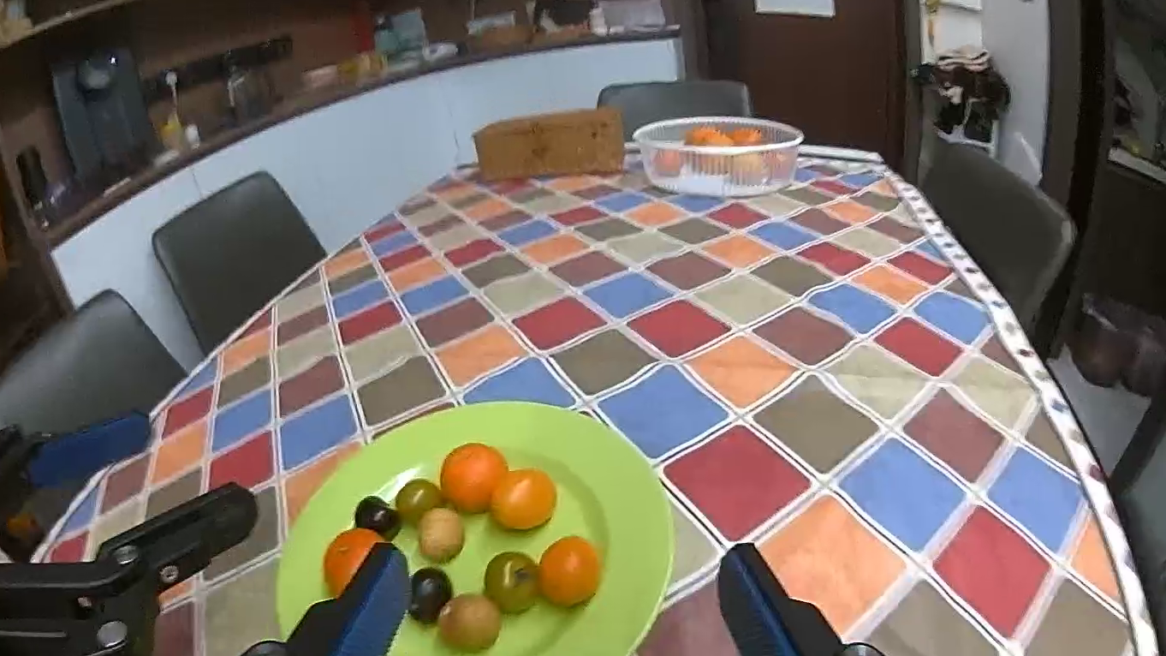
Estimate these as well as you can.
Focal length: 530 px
1. Is a finger opening of 6 centimeters too small for the orange fruit at pixel (524, 497)? Return JSON.
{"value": false}
2. Locate the orange fruit at pixel (524, 497) first; is the white basket at pixel (719, 172) on its left or right side in the image? Return JSON.
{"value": "right"}
3. Against the white basket at pixel (719, 172), is the orange fruit at pixel (524, 497) farther from or nearer to the camera? Reply farther or closer. Return JSON.
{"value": "closer"}
4. Benchmarked against the orange fruit at pixel (524, 497), is the wicker box at pixel (581, 141) farther or closer from the viewer's standpoint? Return JSON.
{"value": "farther"}
5. Tell me if the white basket at pixel (719, 172) is up or down from the orange fruit at pixel (524, 497) in this photo. Return JSON.
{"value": "up"}
